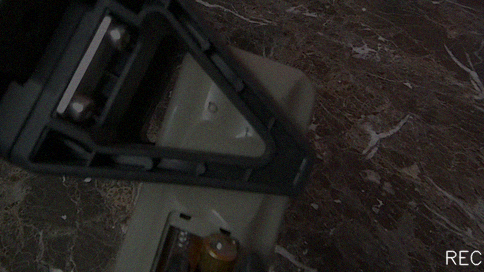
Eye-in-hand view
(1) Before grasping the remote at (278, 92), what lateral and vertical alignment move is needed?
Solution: About 0.9 inches right and 1.6 inches up.
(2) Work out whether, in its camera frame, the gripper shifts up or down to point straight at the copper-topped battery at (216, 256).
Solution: Shift up.
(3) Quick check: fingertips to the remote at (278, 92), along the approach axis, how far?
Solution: Around 1.2 inches to go.
